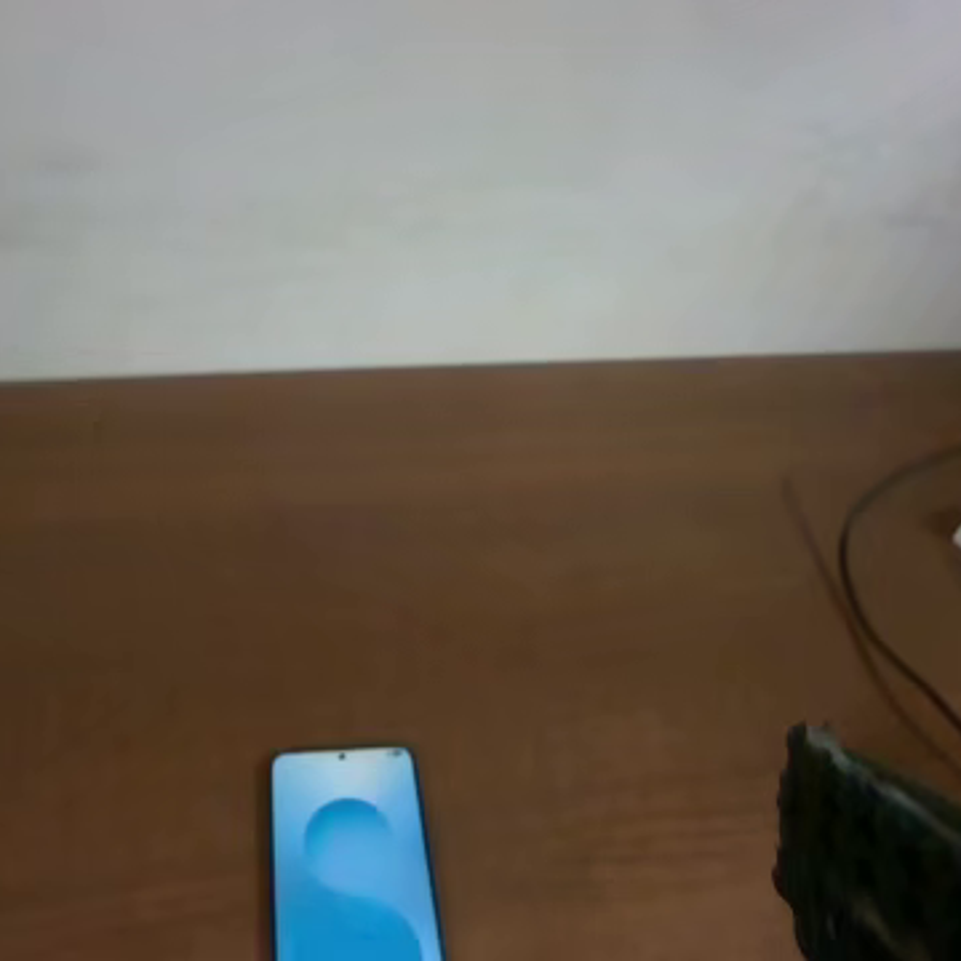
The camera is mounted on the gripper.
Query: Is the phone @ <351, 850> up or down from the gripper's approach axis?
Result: down
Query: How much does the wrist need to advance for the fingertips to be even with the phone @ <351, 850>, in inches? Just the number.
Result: 8.7
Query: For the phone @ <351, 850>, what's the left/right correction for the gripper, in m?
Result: left 0.012
